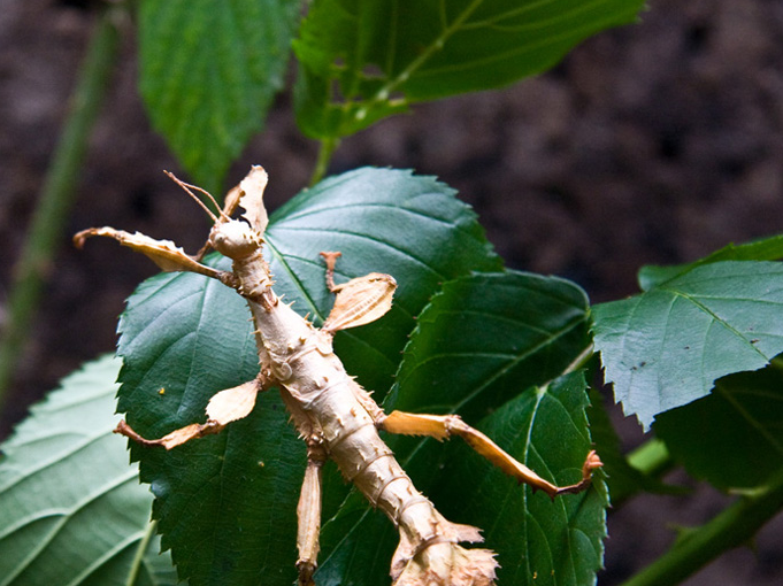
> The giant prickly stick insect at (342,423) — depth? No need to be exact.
19 cm.
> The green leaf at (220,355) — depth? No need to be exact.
19 cm.
